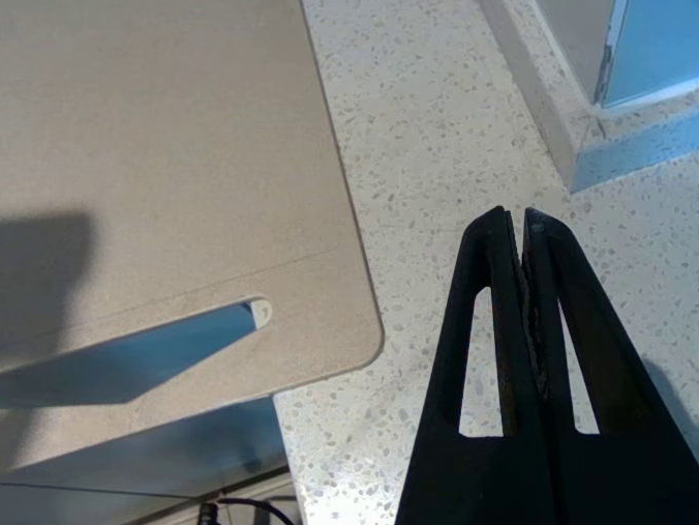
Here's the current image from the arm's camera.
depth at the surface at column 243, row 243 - 35.0 centimetres
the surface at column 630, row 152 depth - 29.9 centimetres
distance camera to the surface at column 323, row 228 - 34.5 centimetres
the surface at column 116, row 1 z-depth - 43.5 centimetres
